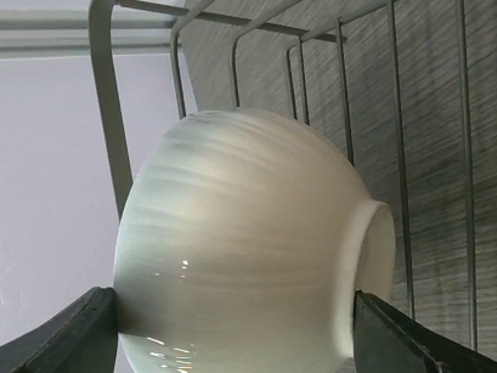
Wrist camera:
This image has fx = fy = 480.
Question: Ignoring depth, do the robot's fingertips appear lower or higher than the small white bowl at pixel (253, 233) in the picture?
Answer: Lower

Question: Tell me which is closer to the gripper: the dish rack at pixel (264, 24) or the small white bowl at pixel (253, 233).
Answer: Nearer: the small white bowl

